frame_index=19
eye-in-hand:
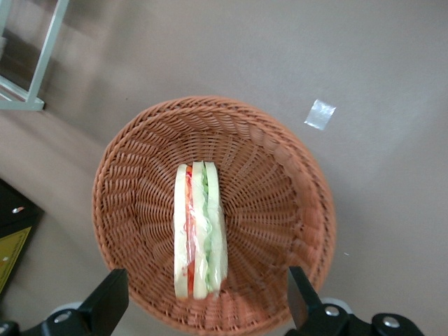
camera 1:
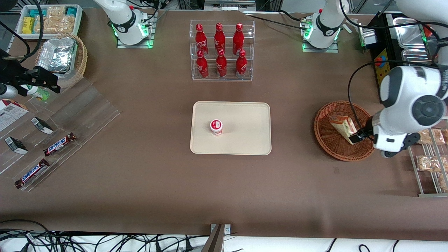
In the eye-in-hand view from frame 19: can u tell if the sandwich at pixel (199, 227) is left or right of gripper left
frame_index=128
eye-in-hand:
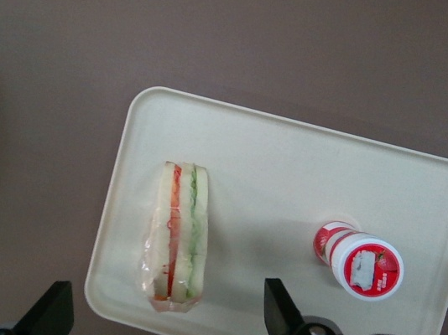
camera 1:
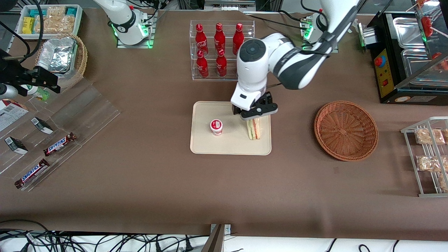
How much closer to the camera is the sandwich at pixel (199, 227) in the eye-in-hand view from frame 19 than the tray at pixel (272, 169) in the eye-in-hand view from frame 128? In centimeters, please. 7.2
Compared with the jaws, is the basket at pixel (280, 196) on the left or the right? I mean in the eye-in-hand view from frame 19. right
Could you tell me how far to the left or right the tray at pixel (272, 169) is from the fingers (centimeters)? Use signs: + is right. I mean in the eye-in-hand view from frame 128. 10.2
